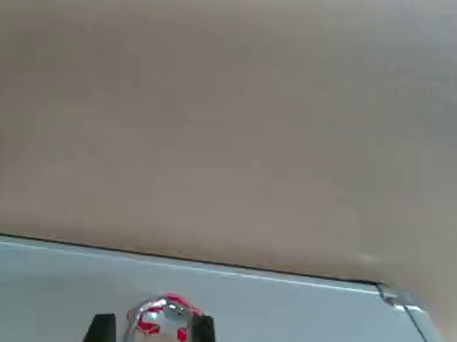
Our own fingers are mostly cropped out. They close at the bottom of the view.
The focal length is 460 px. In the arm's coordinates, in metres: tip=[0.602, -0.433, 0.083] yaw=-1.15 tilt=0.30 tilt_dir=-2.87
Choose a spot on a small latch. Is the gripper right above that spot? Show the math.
Small latch: pixel (160, 323)
Going straight down, the gripper lands at: (156, 331)
Offset right in the picture ≈ -0.001 m
Offset up in the picture ≈ -0.012 m
Picture right, in the arm's axes = (cos(yaw), sin(yaw)) = (cos(-1.15), sin(-1.15)) = (0.408, -0.913)
Picture up, in the arm's axes = (-sin(yaw), cos(yaw)) = (0.913, 0.408)
Move = offset right · picture right + offset up · picture up = -0.001 · (0.408, -0.913) + (-0.012) · (0.913, 0.408) = (-0.011, -0.004) m
New position = tip + move = (0.602, -0.433) + (-0.011, -0.004) = (0.591, -0.437) m
Distance to move = √((-0.011)² + (-0.004)²) = 0.012 m
Lined up (within 0.02 m)? 0.012 < 0.02, so yes
